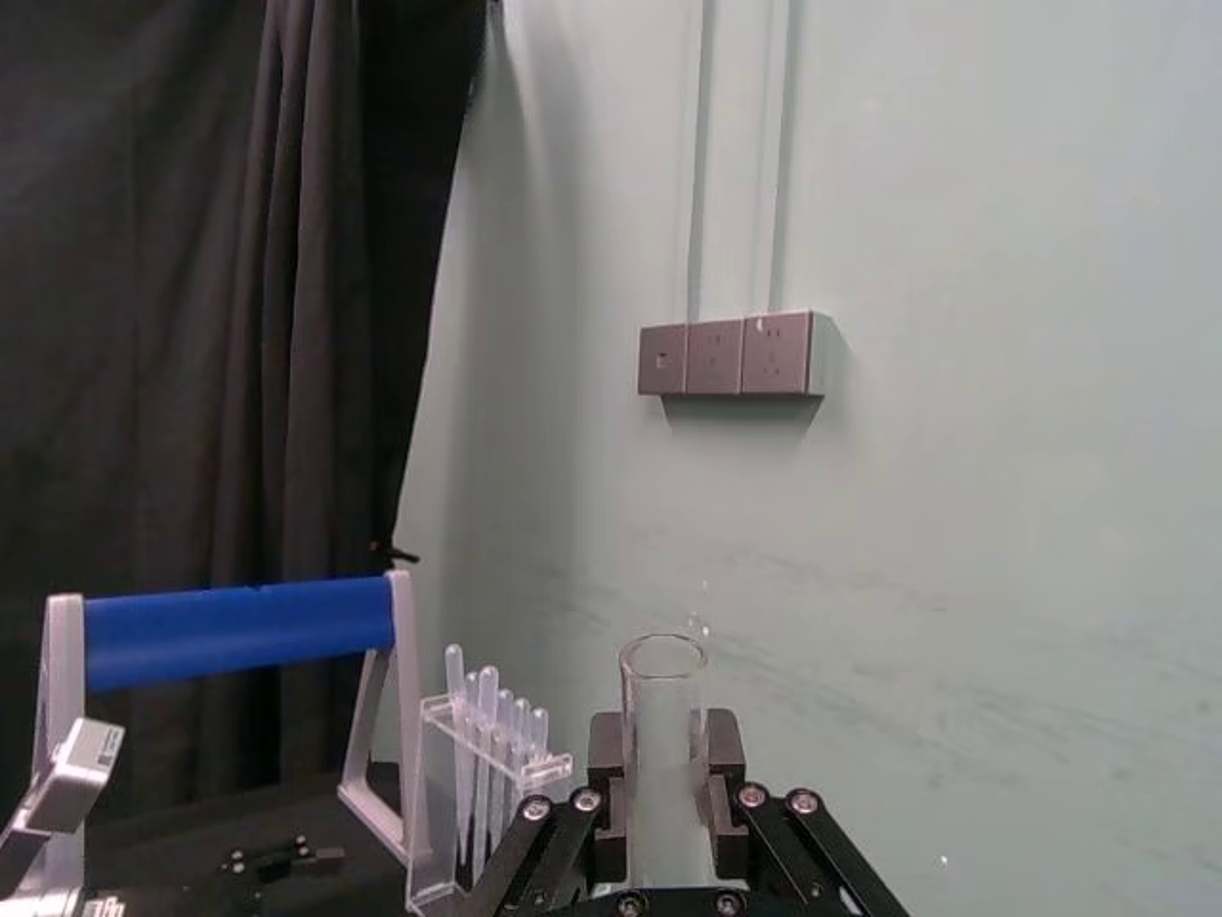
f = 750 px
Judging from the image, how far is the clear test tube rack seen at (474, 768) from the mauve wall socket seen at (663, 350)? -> The distance is about 54.6 cm.
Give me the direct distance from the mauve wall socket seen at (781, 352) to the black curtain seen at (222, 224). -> Best guess: 89.8 cm.
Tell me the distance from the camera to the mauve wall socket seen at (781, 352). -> Somewhere near 81.0 cm.
